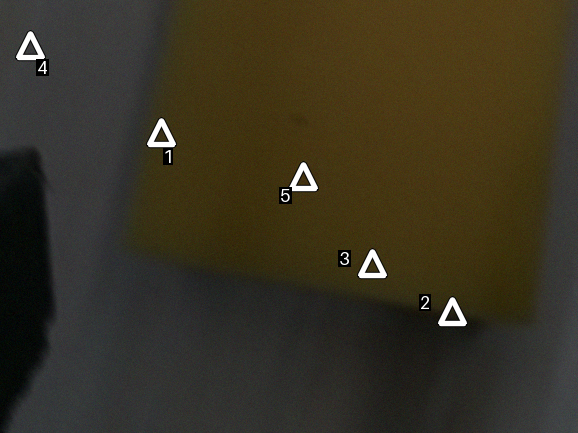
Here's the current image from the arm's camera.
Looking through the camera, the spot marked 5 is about 13.2 centimetres away.
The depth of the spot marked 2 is 12.8 centimetres.
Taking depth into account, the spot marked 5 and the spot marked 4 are 8.1 centimetres apart.
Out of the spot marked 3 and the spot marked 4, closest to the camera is the spot marked 3.
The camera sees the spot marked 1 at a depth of 13.5 centimetres.
